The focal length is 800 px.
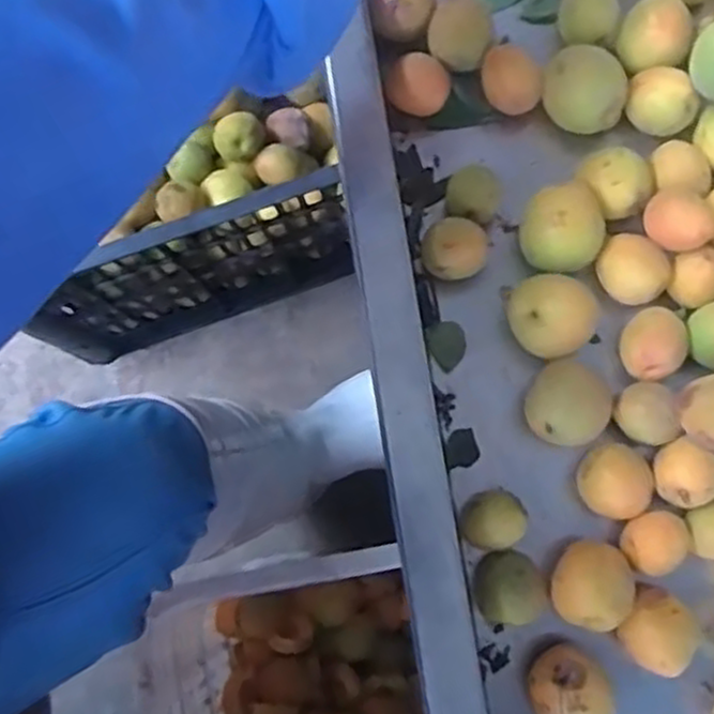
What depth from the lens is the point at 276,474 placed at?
62.0cm

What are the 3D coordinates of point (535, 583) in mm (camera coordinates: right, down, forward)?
(90, 114, 402)

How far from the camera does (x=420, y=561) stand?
37.8 centimetres

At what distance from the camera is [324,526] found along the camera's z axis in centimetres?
73.4

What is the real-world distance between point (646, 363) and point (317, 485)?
1.292 ft

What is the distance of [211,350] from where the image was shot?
2.873 feet

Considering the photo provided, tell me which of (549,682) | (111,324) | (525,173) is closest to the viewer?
(549,682)

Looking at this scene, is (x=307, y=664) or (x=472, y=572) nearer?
(x=472, y=572)

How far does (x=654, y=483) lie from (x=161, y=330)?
0.59m

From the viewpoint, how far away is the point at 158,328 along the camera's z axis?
855 mm

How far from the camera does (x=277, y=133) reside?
2.430 ft

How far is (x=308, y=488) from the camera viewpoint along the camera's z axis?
71.3 centimetres

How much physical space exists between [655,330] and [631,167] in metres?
0.09

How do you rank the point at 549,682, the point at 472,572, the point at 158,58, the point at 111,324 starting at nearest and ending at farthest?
the point at 158,58 → the point at 549,682 → the point at 472,572 → the point at 111,324

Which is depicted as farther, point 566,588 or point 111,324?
point 111,324

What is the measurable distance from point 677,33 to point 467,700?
35.6 cm

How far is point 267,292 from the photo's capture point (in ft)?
2.82

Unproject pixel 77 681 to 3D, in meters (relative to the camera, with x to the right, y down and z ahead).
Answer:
(-0.275, 0.319, 0.809)

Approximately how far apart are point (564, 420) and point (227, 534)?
0.867ft

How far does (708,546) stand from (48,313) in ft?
1.89

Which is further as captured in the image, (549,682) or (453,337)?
(453,337)

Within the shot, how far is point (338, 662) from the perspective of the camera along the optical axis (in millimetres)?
697

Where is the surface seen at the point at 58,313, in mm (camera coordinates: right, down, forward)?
(-267, -39, 731)
